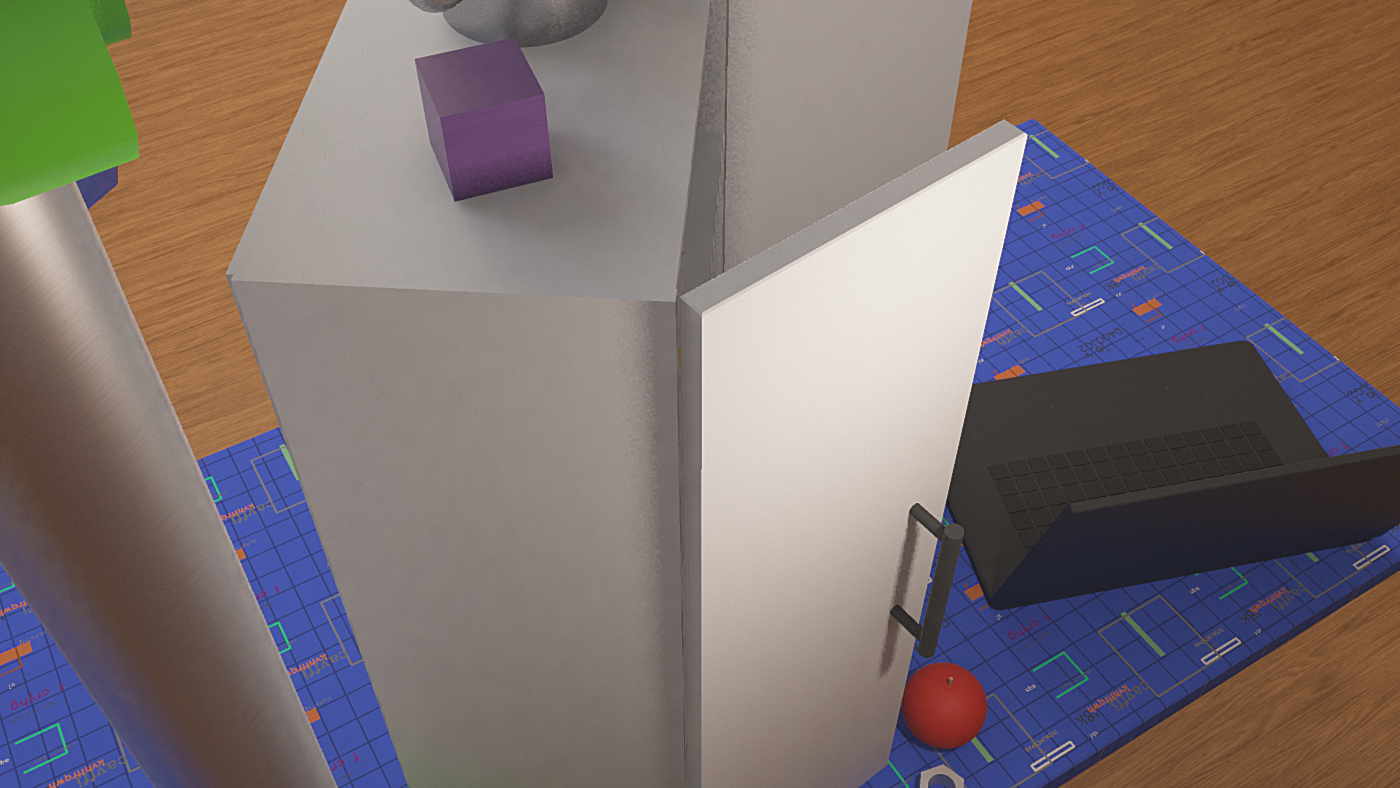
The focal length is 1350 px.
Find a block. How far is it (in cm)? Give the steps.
Position in the image: (485, 118)
Opposite edges: (472, 47), (502, 189)
Apparent size = √((502 - 472)² + (189 - 47)²) = 145 px
Actual size ≈ 5.9 cm
Depth = focal length × actual size / apparent size = 1350 × 5.9 / 145 = 54.9 cm
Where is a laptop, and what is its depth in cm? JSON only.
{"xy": [1144, 445], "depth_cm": 124.2}
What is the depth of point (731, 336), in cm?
54.0
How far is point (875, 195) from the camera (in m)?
0.566
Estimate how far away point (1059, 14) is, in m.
3.063
